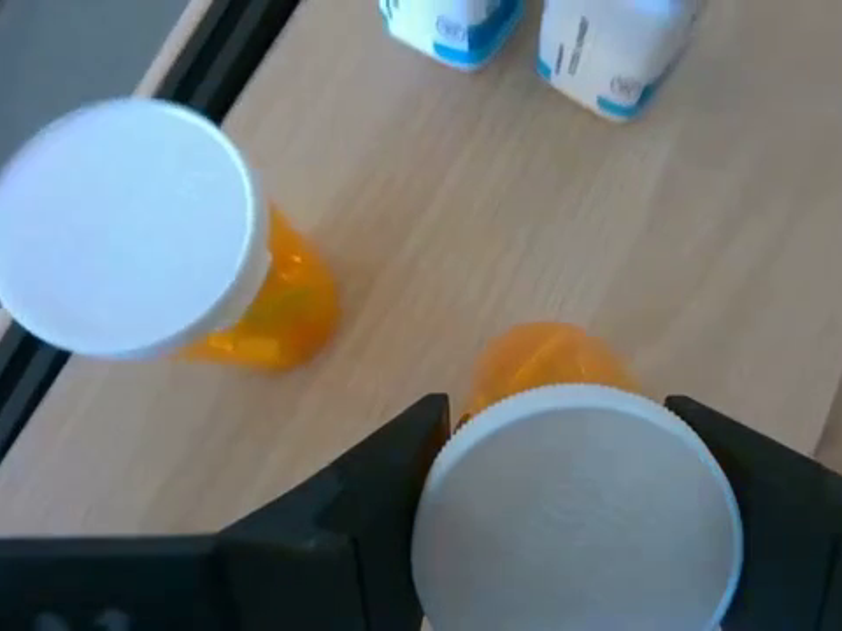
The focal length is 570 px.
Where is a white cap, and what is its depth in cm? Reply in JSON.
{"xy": [577, 535], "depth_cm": 7.1}
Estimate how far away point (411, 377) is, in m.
0.186
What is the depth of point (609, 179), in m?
0.197
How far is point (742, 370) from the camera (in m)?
0.179
